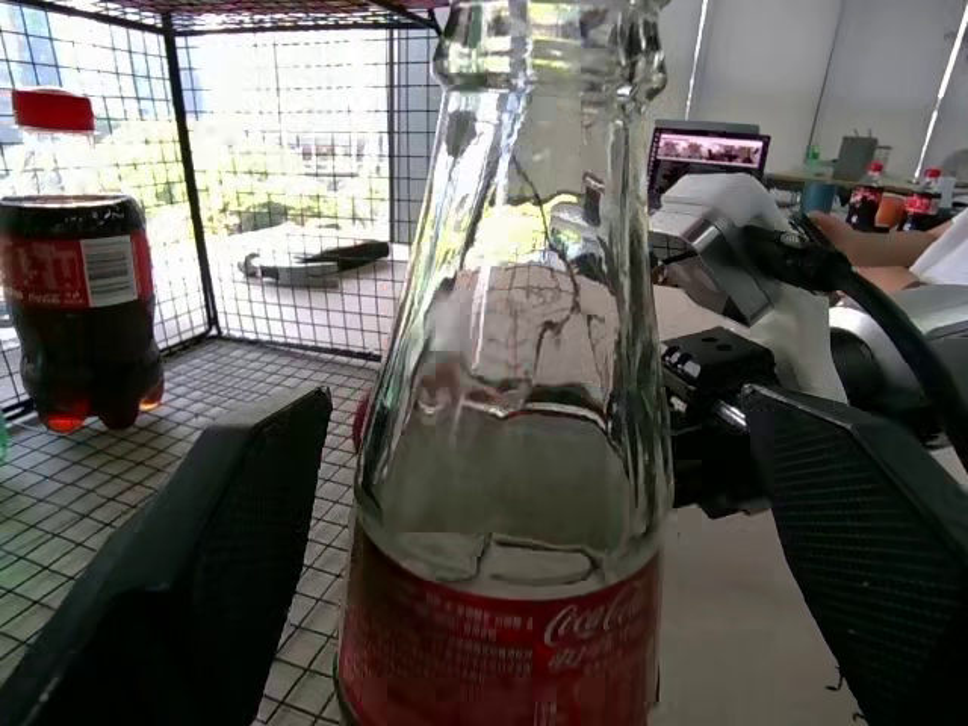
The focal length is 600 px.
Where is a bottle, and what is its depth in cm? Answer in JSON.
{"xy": [456, 616], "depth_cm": 7.6}
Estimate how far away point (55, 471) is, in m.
0.266
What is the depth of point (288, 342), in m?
0.426
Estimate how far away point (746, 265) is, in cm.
17.8
